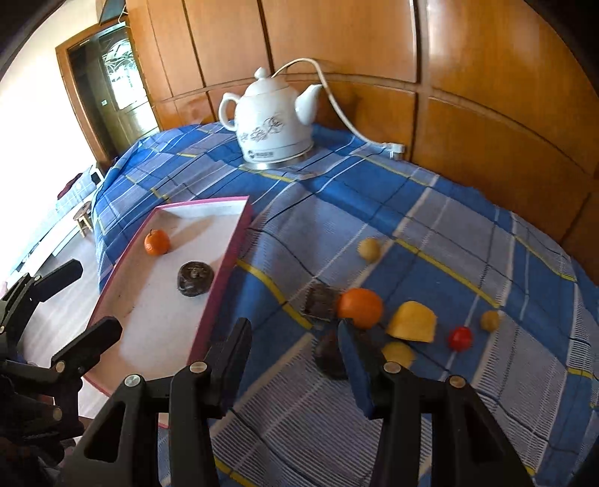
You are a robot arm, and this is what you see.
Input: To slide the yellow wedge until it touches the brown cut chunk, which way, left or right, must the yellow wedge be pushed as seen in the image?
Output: left
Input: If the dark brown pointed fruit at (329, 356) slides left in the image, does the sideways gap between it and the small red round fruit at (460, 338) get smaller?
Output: no
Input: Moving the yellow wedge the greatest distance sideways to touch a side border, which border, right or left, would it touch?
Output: left
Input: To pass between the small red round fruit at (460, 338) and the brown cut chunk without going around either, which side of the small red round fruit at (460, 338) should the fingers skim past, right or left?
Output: left
